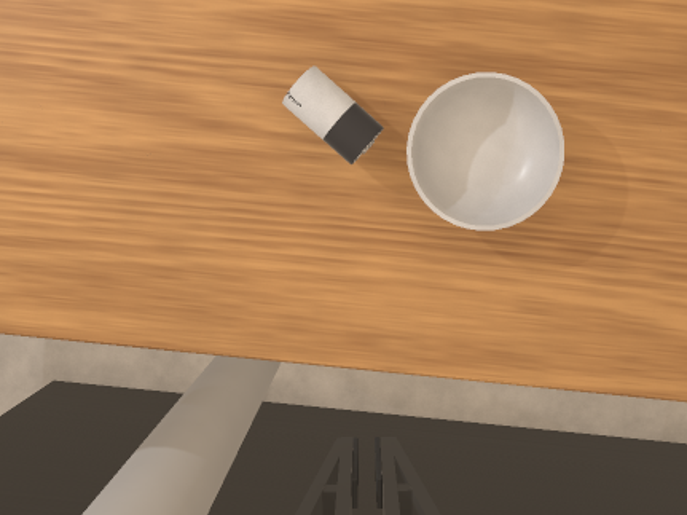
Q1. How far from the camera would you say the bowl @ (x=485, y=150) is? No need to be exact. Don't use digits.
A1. Forty-five centimetres

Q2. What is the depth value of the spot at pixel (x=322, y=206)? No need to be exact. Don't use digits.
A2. Forty-seven centimetres

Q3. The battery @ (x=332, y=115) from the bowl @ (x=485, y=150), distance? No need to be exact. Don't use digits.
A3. Eleven centimetres

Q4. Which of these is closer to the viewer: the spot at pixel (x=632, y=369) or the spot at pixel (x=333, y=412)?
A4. The spot at pixel (x=632, y=369)

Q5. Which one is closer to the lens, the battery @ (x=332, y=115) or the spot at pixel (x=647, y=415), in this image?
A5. The battery @ (x=332, y=115)

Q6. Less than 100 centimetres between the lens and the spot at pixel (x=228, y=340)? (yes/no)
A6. Yes

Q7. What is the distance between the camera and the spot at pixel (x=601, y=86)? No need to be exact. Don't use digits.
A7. Forty-five centimetres

